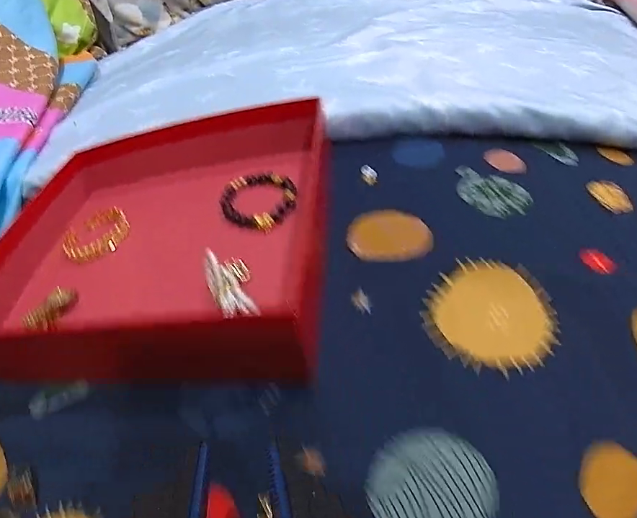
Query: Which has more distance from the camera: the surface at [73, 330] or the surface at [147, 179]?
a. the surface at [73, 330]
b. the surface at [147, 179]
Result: b
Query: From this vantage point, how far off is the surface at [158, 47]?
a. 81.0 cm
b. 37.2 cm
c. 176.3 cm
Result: a
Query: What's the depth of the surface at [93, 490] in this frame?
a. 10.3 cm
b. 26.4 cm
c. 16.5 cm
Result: c
